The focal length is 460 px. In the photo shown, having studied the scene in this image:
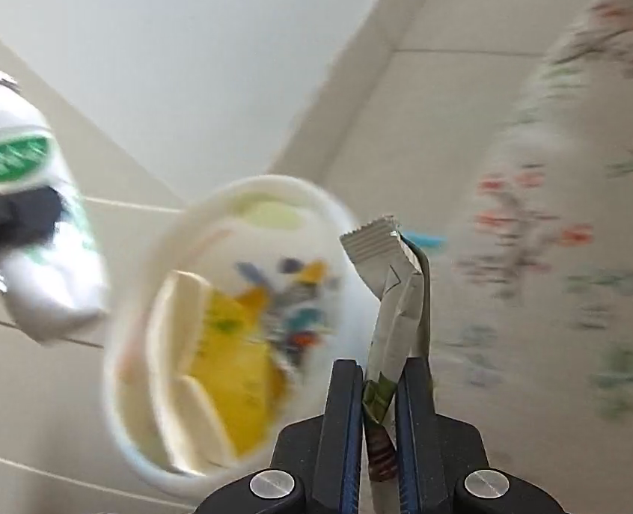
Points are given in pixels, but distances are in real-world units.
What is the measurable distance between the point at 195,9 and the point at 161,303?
36.2 centimetres

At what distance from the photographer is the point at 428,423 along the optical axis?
0.090m

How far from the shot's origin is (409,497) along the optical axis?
74 mm

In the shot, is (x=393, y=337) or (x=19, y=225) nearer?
(x=393, y=337)

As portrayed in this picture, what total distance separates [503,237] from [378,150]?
1.795 ft

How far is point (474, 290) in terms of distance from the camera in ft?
0.644

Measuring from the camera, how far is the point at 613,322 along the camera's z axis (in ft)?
0.521

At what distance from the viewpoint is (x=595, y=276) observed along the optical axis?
0.557 feet

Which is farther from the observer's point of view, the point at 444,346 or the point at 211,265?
the point at 211,265

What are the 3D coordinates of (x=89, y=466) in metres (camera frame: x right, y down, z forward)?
(-0.217, 0.196, 0.397)

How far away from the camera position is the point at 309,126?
684 mm

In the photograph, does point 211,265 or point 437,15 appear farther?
point 437,15

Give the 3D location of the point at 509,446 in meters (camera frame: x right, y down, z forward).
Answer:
(0.069, 0.071, 0.162)

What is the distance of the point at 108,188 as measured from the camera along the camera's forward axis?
0.396 m

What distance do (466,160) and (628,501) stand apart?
55.5cm

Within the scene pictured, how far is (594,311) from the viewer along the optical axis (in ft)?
0.541

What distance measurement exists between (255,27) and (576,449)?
1.924ft
